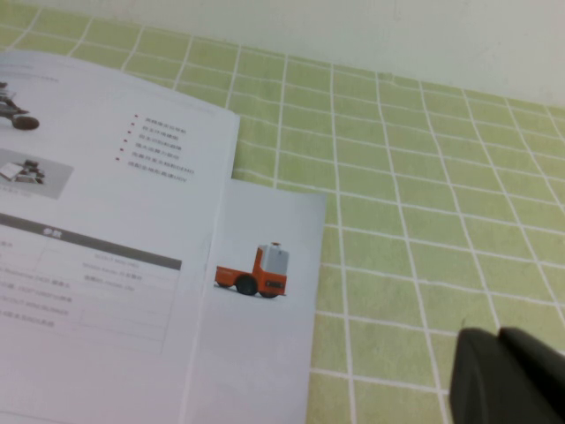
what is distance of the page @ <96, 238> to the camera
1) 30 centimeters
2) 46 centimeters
1
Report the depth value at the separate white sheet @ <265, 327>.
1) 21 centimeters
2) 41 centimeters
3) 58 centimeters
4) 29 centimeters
4
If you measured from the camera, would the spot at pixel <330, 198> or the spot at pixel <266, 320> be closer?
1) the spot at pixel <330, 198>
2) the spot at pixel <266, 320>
2
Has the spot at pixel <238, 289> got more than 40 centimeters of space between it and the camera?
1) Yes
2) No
2
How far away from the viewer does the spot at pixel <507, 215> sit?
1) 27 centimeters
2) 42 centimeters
2
